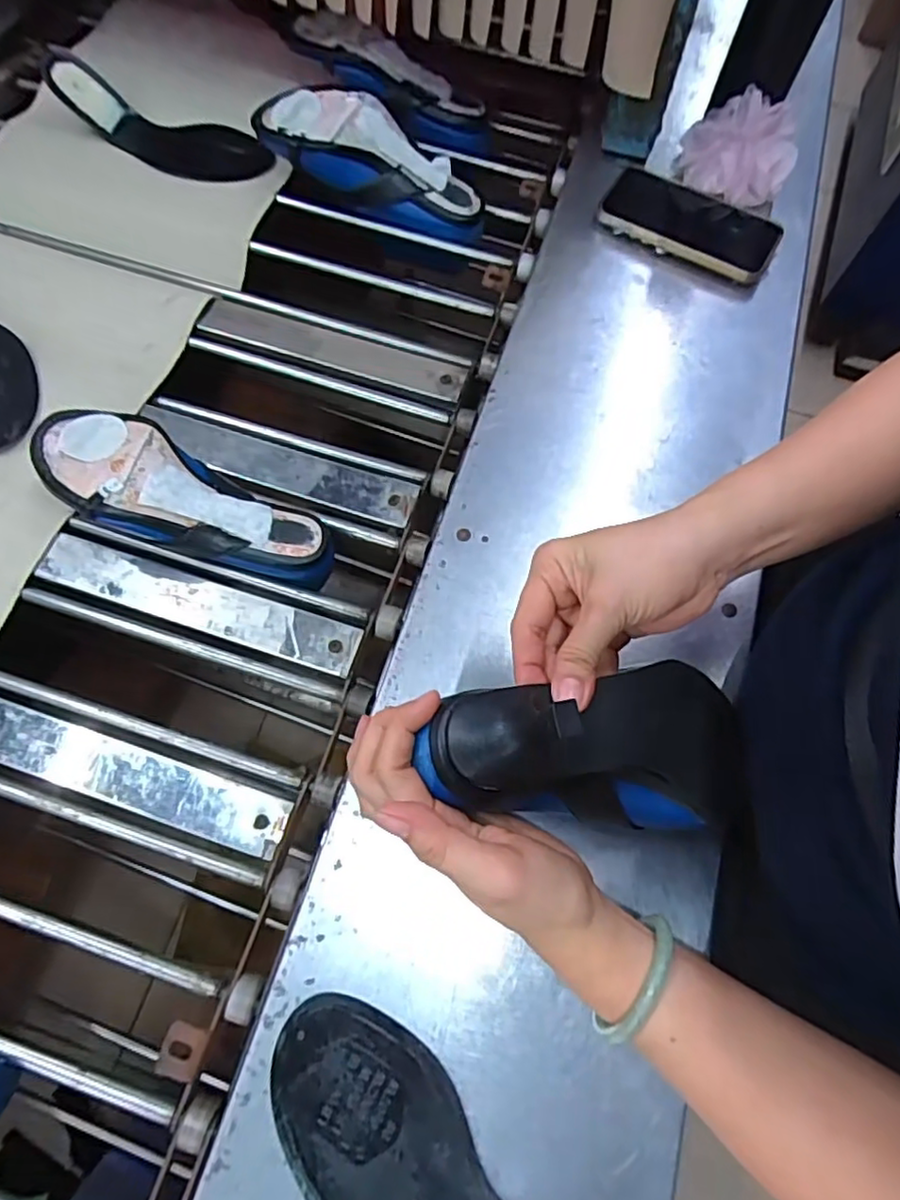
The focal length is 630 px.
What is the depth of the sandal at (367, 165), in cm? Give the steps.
Endpoints: (278, 95), (476, 241)
Real span ≈ 24.3 cm
Span in the image = √((476 - 278)² + (241 - 95)²) = 246 px
Distance from the camera = focal length × real span / span in the image = 630 × 24.3 / 246 = 62.2 cm
